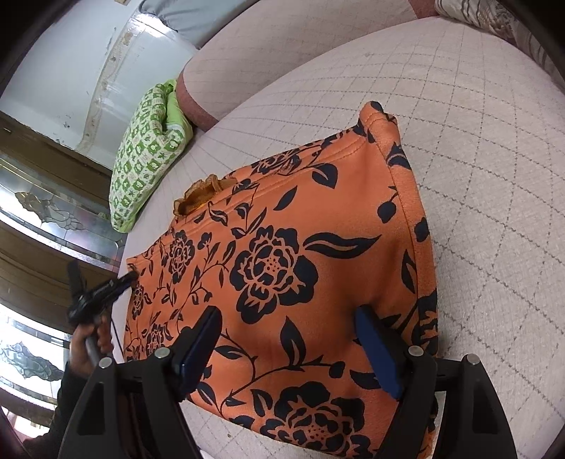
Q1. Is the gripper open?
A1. Yes, the two fingers in the foreground are spread apart, so it is open.

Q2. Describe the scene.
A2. An orange cloth with a black floral pattern is spread over a pale quilted surface that looks like a bed or sofa. Cushions lie along the far side, and a hand holding a dark gripper device reaches in from the left. Two dark gripper fingers are in the foreground at the bottom.

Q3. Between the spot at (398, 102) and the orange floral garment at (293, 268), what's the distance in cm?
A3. 20.1 cm or so.

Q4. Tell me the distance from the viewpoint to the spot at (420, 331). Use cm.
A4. Maybe 8.8 cm.

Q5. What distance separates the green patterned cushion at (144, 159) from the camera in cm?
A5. About 51.3 cm from the camera.

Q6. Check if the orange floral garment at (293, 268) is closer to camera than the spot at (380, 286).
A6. No

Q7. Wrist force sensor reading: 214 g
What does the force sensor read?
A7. 214 g

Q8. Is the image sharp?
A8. Yes, the photo is mostly clear and reasonably well lit, with bright light coming from the windows at the left.

